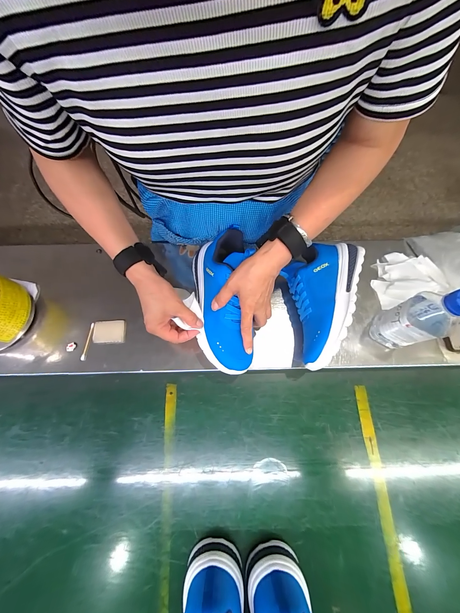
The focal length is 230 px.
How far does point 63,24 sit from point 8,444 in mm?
549

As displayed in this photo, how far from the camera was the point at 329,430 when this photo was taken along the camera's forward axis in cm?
39.6

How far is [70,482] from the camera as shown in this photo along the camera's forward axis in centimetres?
36.2

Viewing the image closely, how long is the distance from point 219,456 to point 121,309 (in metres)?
0.314

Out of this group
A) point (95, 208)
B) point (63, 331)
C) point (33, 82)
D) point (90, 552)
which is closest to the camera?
point (33, 82)

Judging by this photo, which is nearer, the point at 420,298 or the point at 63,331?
the point at 420,298

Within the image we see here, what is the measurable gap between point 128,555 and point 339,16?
2.035 ft

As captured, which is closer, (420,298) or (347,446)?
(420,298)

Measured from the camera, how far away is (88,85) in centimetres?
17.6

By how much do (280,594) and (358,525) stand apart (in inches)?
6.43

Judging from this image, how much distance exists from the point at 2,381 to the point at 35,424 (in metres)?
0.106

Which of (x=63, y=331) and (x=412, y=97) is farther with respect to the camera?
(x=63, y=331)

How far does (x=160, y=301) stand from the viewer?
12.65 inches

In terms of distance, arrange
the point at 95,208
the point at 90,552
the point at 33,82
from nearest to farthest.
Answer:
the point at 33,82, the point at 95,208, the point at 90,552

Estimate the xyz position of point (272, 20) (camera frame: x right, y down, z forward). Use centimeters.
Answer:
(2.6, -17.7, 14.2)

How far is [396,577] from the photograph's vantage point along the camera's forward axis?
1.092 feet

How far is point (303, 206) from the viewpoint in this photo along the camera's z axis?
297 mm

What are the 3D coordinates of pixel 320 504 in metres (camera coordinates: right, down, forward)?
(0.142, 0.312, 0.362)

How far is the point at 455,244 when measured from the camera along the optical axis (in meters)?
0.438

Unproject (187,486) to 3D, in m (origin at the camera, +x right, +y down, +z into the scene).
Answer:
(-0.069, 0.288, 0.368)

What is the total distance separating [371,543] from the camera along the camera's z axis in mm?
344

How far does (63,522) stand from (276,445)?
34.6 centimetres

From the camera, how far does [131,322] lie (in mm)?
432
